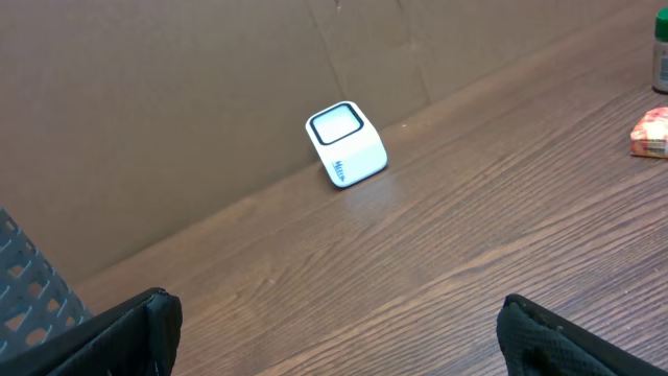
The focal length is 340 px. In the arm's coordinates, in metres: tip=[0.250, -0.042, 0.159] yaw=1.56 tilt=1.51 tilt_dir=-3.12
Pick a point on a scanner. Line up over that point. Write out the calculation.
Scanner: pixel (347, 145)
Going straight down, the gripper lands: below the image
Offset right in the image: about -0.028 m
Offset up in the image: about 0.378 m
Image right, in the arm's axes = (cos(yaw), sin(yaw)) = (cos(1.56), sin(1.56)) = (0.011, 1.000)
Image up, in the arm's axes = (-sin(yaw), cos(yaw)) = (-1.000, 0.011)
Move = offset right * image right + offset up * image up = -0.028 * (0.011, 1.000) + 0.378 * (-1.000, 0.011) = (-0.378, -0.024) m
New position = tip + move = (0.250, -0.042) + (-0.378, -0.024) = (-0.128, -0.066) m
Length of the move = sqrt((-0.378)^2 + (-0.024)^2) = 0.379 m
Lined up before the move (within 0.02 m)? 0.379 >= 0.02, so no
